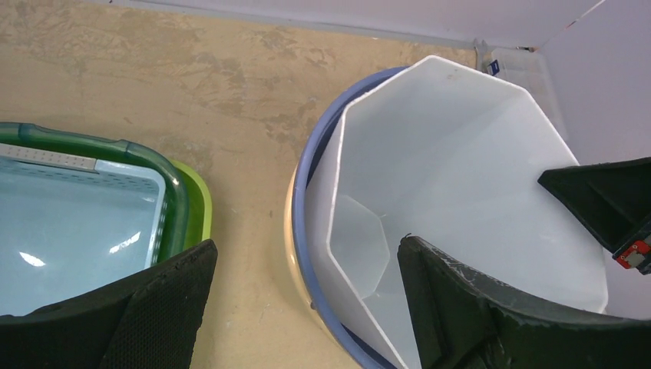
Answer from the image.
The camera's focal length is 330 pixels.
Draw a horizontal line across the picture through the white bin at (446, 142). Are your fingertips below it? yes
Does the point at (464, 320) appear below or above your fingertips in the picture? below
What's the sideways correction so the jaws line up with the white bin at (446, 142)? right: 12.3 centimeters
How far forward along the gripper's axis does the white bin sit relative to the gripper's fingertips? roughly 17.2 centimeters
